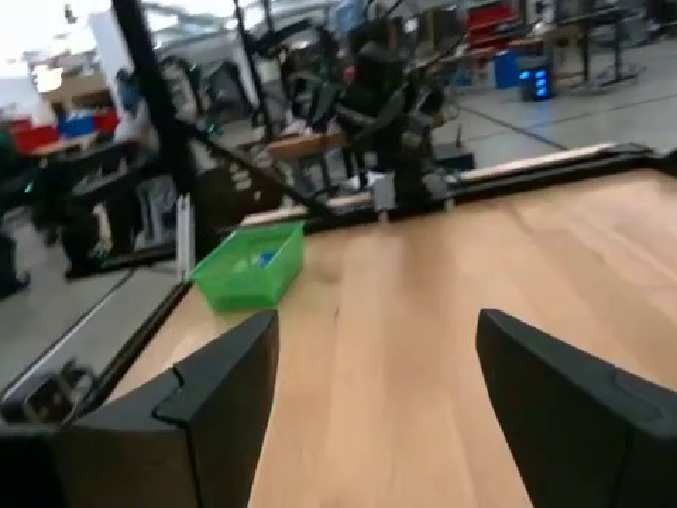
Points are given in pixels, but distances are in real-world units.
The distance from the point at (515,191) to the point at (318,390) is 52 centimeters.
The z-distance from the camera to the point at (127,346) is 55 centimeters.
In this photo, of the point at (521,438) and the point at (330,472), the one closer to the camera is the point at (521,438).
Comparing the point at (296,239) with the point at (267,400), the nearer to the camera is the point at (267,400).
